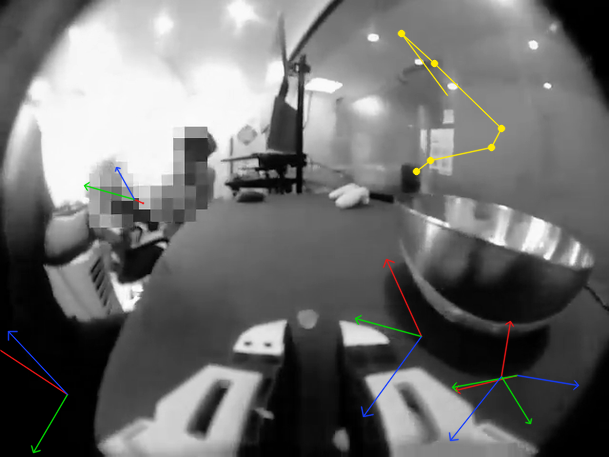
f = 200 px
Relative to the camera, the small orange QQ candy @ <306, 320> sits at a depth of 14 centimeters.
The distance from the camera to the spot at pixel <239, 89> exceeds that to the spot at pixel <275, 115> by 156 centimeters.
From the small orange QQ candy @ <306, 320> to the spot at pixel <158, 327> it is 13 centimeters.
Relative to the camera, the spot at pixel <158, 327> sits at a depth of 11 centimeters.
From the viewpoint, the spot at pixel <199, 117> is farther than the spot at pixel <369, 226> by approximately 199 centimeters.
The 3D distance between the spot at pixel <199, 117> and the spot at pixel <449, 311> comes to 344 centimeters.
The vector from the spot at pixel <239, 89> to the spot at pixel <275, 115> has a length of 244 centimeters.
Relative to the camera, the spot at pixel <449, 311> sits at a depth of 10 centimeters.
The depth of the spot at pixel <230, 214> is 47 centimeters.
